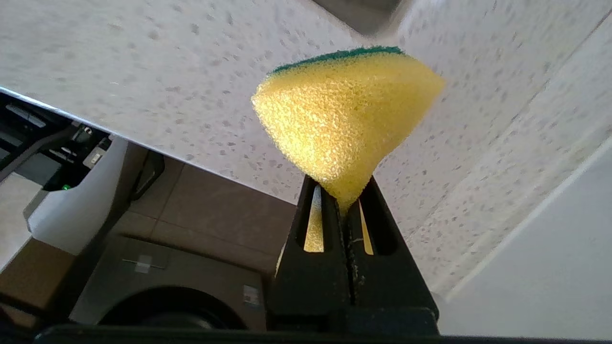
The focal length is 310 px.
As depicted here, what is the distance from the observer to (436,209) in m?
0.217

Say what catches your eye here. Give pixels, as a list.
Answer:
- yellow sponge (344, 109)

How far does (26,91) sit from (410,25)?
184mm

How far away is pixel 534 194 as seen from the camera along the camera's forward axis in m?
0.170

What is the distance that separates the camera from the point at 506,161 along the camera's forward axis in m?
0.187

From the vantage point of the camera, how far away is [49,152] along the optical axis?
2.394 feet

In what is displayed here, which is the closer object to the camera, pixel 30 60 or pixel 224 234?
pixel 30 60

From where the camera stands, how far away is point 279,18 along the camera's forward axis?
142mm

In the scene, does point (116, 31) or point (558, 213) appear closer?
point (116, 31)

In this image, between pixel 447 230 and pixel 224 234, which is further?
pixel 224 234

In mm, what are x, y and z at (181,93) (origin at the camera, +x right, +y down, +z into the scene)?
(-61, -38, 151)

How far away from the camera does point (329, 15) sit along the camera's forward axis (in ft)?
0.485

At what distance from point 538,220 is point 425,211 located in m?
0.065

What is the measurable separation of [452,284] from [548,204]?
0.073 meters

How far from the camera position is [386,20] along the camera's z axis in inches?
6.39

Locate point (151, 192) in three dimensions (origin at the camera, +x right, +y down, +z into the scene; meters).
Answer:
(-0.510, 0.070, 1.014)

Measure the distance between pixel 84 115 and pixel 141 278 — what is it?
3.411ft

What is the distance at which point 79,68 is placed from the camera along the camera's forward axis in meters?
0.138
